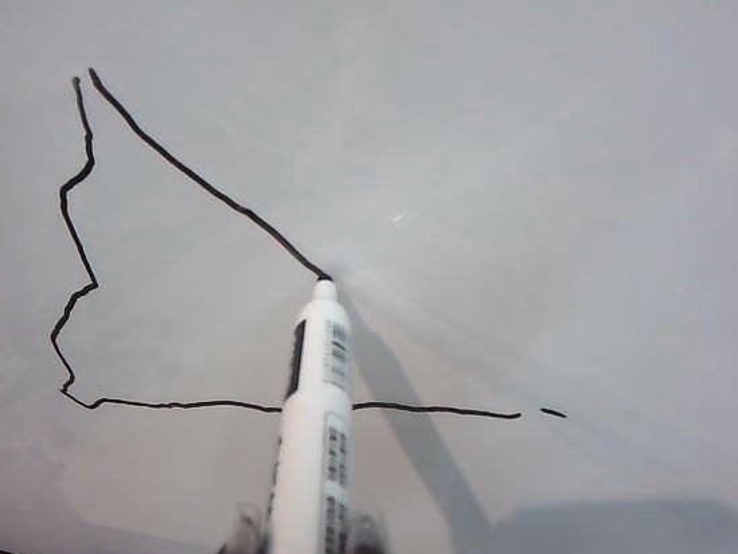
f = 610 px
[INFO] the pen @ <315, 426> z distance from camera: 112 mm
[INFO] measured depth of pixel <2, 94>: 196 mm
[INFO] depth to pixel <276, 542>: 88 mm
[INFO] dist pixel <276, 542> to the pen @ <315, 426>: 27 mm
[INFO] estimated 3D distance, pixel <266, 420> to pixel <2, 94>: 144 mm
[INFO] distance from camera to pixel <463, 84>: 139 mm
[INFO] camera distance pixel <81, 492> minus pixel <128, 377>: 97 mm
